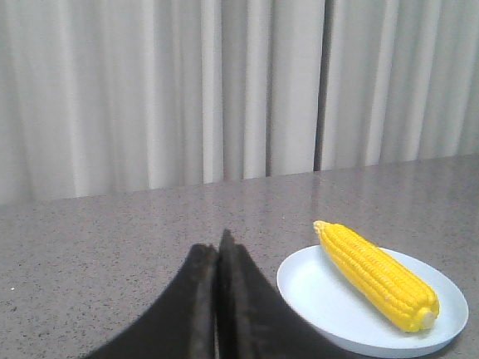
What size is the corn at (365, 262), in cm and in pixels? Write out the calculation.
Physical size: about 17.2 cm
Opposite edges: (320, 221), (432, 324)
Apparent size = sqrt((432 - 320)^2 + (324 - 221)^2) = 152 px
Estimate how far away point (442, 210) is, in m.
0.657
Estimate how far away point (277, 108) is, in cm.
83.2
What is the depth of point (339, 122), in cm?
87.8
